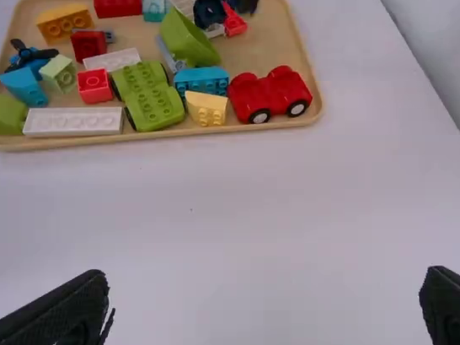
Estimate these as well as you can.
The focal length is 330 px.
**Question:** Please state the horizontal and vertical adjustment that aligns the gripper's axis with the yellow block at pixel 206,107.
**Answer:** Shift 0.065 metres to the left and 0.027 metres down.

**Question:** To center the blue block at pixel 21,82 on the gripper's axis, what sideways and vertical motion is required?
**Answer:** 0.260 metres to the left and 0.001 metres up.

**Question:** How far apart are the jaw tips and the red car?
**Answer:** roughly 0.314 metres

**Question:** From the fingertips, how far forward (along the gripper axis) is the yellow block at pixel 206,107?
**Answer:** 0.280 metres from the fingertips.

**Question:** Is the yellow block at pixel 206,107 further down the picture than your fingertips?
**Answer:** No.

